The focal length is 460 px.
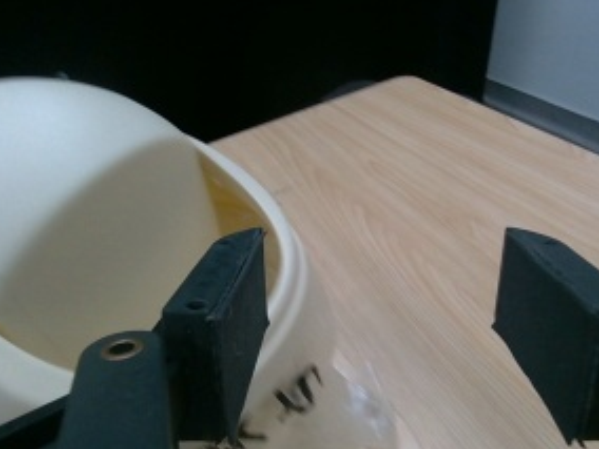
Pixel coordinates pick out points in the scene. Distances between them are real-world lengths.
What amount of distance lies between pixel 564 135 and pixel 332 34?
0.919 m

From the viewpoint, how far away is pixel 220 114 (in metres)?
1.323

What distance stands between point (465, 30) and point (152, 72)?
3.360 ft

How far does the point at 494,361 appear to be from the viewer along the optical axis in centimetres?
28.0

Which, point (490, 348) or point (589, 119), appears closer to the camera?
point (490, 348)

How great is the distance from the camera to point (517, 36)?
1.573 m

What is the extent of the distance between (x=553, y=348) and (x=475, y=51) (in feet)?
5.663

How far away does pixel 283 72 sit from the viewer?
1.349 m

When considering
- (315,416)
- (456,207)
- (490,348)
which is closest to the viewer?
(315,416)

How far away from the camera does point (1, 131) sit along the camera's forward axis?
14.3cm

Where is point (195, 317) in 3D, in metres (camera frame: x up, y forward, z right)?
(-0.014, 0.073, -0.016)

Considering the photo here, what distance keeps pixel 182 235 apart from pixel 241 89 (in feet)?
3.941

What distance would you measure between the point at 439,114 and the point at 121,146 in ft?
1.539

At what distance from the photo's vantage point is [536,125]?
1659 millimetres

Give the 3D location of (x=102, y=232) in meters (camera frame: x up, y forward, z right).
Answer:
(-0.003, 0.148, -0.060)

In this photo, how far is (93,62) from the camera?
109.4 centimetres

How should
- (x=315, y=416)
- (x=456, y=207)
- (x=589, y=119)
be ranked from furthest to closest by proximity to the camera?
(x=589, y=119), (x=456, y=207), (x=315, y=416)

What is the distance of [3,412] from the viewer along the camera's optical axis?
0.124m

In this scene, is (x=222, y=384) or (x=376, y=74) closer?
(x=222, y=384)

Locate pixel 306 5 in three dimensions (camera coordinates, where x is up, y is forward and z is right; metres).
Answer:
(0.606, 1.275, 0.023)

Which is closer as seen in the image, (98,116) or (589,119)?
(98,116)

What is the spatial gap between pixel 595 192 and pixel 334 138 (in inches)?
11.11

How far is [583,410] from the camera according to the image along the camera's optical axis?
70mm
